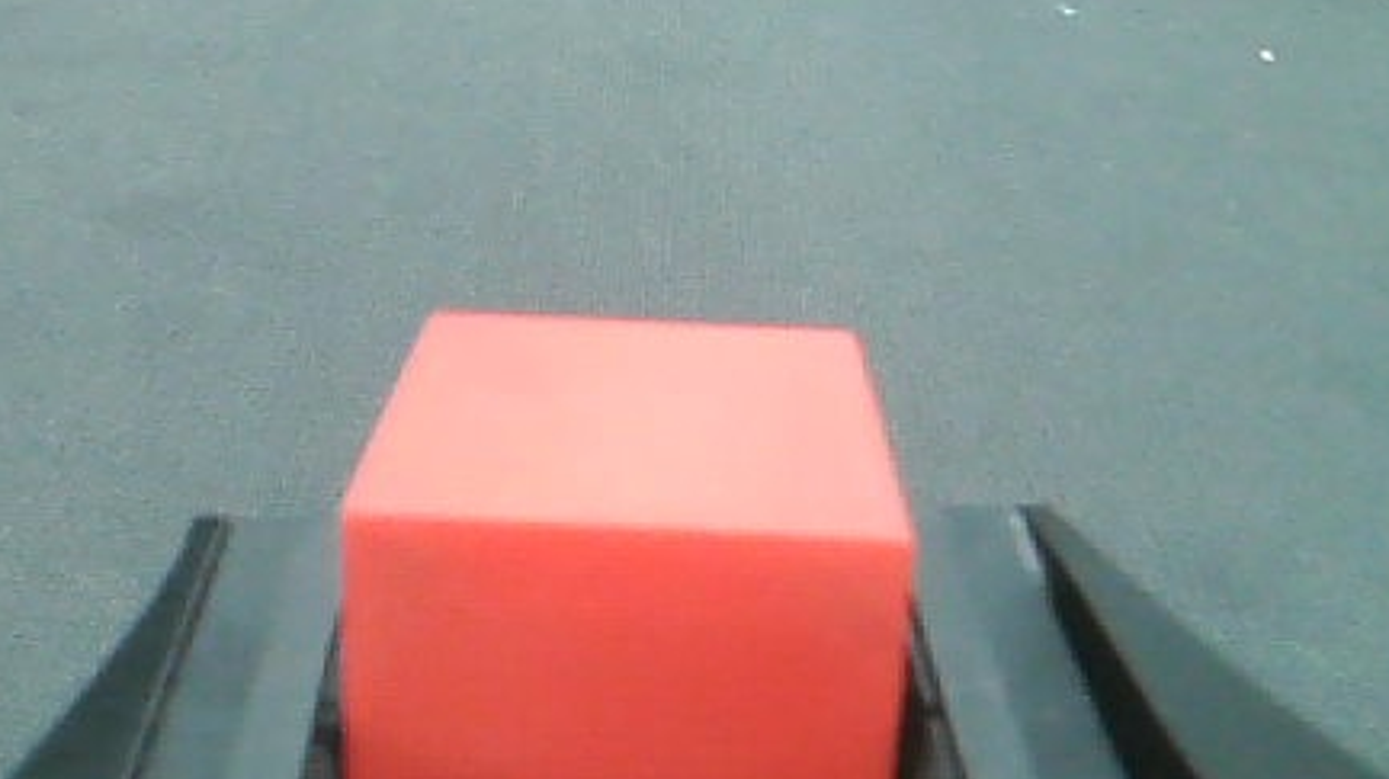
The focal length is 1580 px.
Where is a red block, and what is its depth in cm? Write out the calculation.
Location: (627, 578)
Endpoints: (341, 641), (908, 670)
Span in pixels = √((908 − 341)² + (670 − 641)²) = 568 px
Actual span ≈ 3.3 cm
Depth = focal length × actual span / span in pixels = 1580 × 3.3 / 568 = 9.2 cm
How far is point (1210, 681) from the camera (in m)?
0.087
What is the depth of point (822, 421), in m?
0.101
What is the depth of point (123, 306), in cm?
50.8
